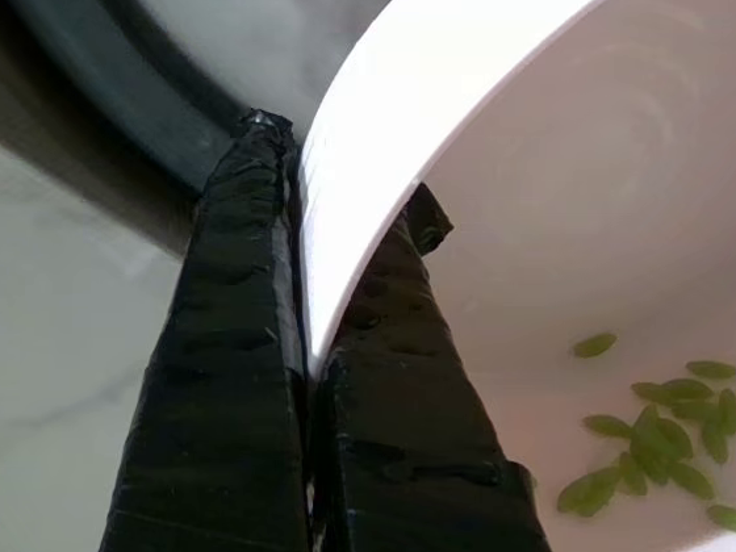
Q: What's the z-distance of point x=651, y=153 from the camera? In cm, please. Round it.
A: Approximately 18 centimetres
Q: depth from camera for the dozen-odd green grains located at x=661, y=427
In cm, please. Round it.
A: Approximately 20 centimetres
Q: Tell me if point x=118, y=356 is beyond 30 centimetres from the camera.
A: Yep
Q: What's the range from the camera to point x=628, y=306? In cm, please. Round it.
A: Approximately 20 centimetres
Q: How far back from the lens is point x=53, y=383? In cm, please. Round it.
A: Approximately 45 centimetres
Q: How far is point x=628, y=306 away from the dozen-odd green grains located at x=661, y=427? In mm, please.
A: Approximately 26 millimetres
